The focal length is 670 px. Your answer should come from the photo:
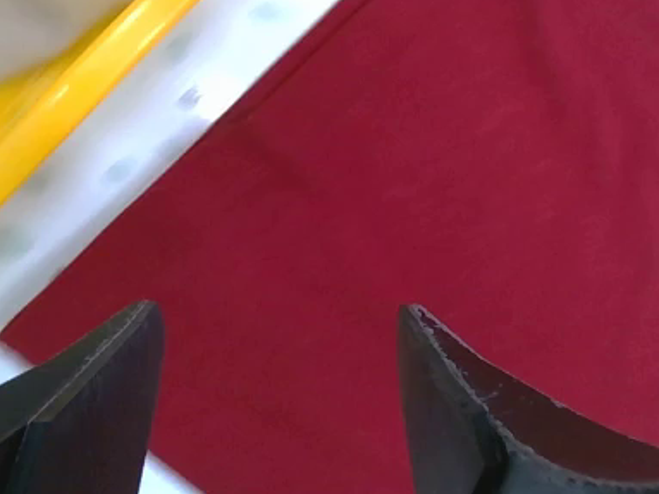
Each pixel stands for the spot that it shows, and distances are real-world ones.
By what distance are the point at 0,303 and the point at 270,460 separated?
0.396ft

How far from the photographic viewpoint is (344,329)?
0.904 feet

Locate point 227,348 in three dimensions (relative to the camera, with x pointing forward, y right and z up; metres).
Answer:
(0.260, -0.039, -0.039)

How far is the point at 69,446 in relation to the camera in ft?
0.294

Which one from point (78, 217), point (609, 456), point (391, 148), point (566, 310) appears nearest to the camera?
point (609, 456)

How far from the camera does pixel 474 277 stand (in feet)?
0.956

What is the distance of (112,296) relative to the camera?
0.242m

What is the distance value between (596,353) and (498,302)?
6.3 cm

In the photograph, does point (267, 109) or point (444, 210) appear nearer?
point (267, 109)

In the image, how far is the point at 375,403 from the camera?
28.7cm

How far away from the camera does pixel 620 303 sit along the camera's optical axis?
0.321 metres

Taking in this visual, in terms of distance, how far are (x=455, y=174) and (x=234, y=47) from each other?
10.4 cm

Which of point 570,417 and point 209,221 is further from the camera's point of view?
point 209,221

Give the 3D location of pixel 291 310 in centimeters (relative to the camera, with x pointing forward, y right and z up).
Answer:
(26.6, -1.5, -2.5)

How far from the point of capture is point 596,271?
1.028ft

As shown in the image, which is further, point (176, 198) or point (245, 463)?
point (245, 463)

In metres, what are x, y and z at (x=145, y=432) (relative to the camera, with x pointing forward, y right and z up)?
(0.133, -0.036, -0.036)

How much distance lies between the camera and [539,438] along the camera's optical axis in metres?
0.080

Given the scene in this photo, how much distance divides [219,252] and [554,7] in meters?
0.175

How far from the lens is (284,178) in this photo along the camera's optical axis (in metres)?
0.254

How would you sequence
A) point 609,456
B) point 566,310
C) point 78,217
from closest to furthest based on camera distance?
point 609,456
point 78,217
point 566,310

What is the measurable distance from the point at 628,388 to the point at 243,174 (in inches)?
8.62

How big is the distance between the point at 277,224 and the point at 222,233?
0.021 metres
